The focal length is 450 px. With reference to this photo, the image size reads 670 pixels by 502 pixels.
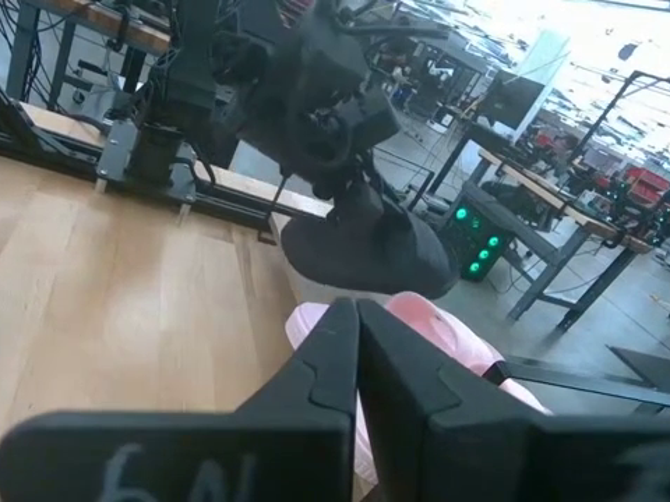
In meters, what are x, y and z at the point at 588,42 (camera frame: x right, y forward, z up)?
(2.326, 4.292, 1.924)

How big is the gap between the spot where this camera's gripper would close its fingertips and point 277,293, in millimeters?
441

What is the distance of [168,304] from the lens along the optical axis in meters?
0.43

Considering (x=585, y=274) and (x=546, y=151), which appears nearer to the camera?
(x=585, y=274)

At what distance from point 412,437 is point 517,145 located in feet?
14.68

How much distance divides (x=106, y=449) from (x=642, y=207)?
13.763 feet

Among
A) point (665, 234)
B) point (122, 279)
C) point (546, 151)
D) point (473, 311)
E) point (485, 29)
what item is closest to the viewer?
point (122, 279)

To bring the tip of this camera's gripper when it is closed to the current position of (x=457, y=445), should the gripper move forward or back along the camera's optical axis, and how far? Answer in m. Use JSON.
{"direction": "back", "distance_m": 0.058}

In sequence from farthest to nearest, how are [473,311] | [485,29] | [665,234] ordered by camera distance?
[485,29] > [665,234] > [473,311]

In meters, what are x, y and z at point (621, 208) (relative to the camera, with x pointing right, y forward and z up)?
(2.136, 3.518, 0.319)

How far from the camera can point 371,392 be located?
84mm

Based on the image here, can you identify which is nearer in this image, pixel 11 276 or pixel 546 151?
pixel 11 276

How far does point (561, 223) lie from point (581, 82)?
151.6 cm

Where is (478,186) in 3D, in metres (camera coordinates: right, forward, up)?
(1.168, 3.819, 0.536)

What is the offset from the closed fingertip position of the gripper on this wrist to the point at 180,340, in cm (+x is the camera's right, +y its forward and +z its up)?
(-14.2, 29.3, -6.4)

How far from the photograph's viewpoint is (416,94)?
15.291ft

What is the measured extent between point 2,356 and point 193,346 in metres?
0.15

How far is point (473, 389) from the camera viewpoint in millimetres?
68

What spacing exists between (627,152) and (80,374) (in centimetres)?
449.2

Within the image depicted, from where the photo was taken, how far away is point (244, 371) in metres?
0.41

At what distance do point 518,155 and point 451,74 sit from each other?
1114 mm

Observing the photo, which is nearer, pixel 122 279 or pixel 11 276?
pixel 11 276

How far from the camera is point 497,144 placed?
13.742 feet

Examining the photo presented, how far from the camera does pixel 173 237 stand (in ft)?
1.75

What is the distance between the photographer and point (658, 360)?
165.19 inches

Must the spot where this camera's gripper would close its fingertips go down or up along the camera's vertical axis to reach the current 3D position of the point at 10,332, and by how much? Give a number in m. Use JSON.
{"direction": "down", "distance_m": 0.043}

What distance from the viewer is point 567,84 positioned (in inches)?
163.98
